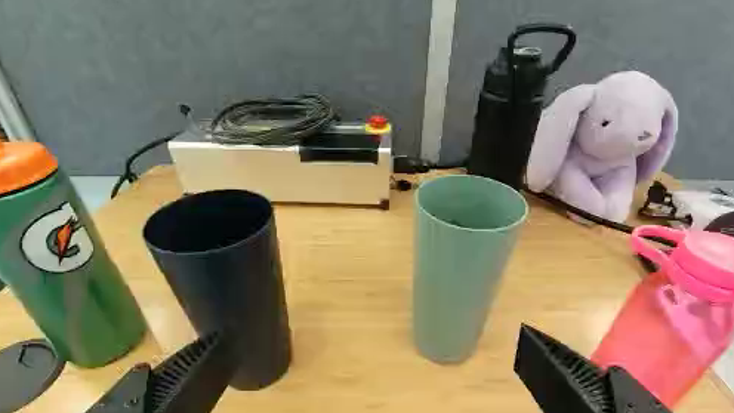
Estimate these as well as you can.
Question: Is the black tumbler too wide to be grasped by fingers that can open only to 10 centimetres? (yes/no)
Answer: no

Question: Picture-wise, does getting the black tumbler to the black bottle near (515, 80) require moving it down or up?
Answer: up

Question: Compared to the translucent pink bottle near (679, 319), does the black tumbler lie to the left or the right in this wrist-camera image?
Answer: left

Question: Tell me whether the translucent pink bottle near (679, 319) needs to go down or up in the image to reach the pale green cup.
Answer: up

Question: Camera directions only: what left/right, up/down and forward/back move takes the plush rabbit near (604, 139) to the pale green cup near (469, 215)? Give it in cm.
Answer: left by 23.6; down by 12.5; back by 16.4

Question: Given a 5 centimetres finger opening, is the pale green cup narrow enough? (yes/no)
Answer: no

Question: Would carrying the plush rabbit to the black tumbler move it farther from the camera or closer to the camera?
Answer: closer

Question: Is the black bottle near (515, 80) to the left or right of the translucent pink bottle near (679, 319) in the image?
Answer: left

